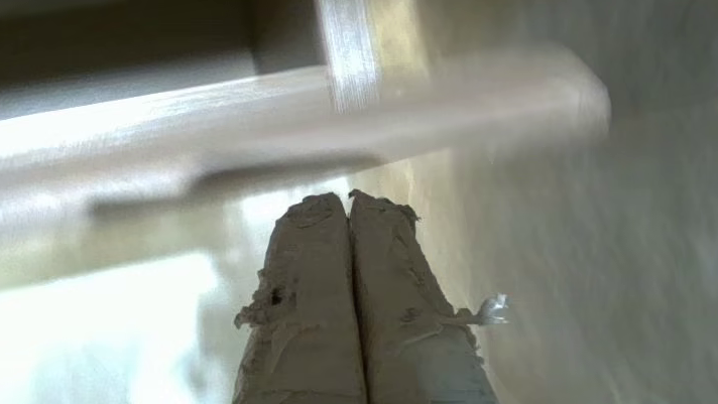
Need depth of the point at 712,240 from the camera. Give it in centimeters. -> 22 cm
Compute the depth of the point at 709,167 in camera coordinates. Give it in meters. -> 0.22 m
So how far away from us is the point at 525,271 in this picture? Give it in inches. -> 13 in
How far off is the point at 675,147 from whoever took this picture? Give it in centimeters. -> 23 cm
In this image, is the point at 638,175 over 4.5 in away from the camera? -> Yep
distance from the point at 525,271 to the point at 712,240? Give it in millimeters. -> 110 mm
